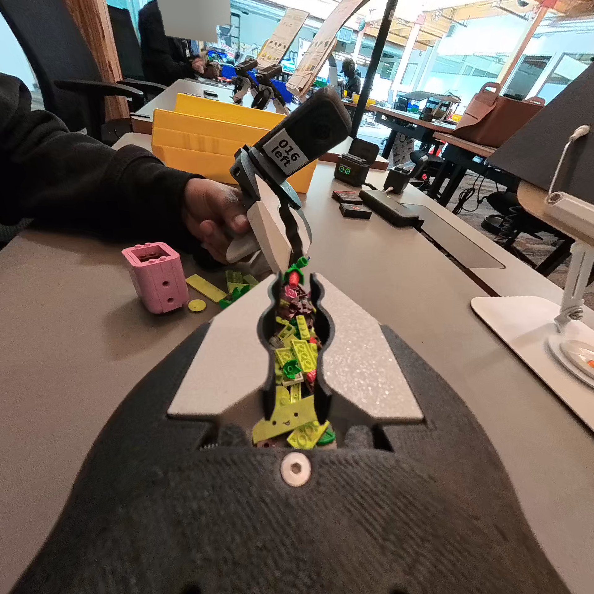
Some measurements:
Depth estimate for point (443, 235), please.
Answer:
49.6 cm
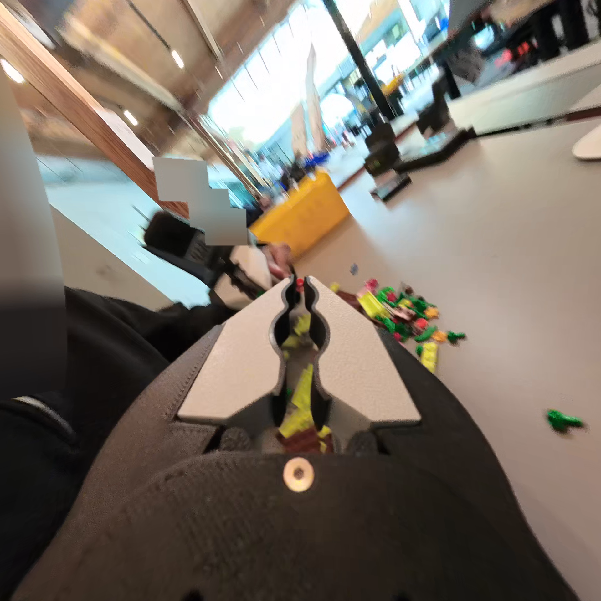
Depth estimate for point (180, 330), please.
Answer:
47.3 cm
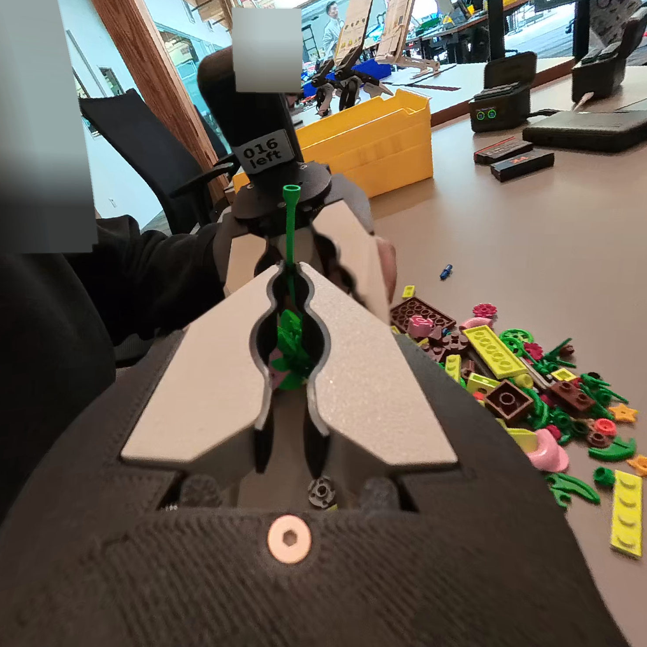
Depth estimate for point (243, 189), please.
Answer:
24.8 cm
